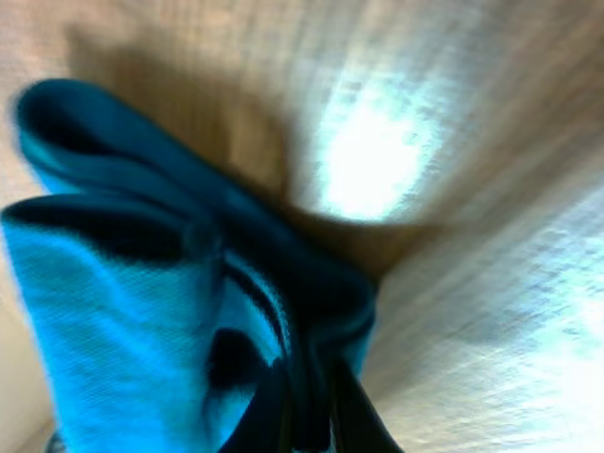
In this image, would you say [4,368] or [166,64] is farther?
[4,368]

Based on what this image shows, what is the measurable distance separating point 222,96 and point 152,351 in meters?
0.057

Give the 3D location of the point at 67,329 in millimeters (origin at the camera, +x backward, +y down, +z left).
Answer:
(-95, 23, 53)

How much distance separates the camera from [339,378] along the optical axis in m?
0.078

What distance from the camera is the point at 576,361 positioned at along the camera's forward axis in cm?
7.2

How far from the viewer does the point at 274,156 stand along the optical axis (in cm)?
8.2

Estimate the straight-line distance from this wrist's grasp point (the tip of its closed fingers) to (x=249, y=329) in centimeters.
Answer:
2.0

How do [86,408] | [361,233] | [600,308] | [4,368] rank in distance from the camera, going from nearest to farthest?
[600,308] < [361,233] < [86,408] < [4,368]

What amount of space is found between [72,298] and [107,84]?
0.166ft

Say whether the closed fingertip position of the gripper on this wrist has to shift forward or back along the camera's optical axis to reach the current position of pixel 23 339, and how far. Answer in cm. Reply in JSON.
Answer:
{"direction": "forward", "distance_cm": 61.3}

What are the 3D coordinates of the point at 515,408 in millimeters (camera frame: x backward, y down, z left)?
(-90, 41, -49)

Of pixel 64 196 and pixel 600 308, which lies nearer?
pixel 600 308

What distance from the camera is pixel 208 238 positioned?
8.6 cm

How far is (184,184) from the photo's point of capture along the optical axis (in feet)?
0.307

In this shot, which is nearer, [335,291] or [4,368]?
[335,291]

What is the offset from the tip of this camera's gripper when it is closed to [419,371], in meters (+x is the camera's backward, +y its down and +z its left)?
(-0.008, 0.002, -0.027)

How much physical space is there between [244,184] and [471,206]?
0.050m

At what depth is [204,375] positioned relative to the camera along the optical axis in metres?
0.099

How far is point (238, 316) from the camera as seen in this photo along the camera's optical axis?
0.332 feet

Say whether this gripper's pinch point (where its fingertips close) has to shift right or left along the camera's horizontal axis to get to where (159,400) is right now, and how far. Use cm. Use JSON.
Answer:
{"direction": "left", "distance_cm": 3.8}

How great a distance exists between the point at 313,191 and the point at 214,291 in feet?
0.098

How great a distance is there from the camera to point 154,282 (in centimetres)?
8.0

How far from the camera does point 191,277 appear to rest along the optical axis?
8.1 cm

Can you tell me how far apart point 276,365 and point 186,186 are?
44 mm

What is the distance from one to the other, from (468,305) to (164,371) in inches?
2.69

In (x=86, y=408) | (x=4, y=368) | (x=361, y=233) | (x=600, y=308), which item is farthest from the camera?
(x=4, y=368)

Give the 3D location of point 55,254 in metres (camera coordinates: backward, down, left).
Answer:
(-0.087, 0.006, 0.052)
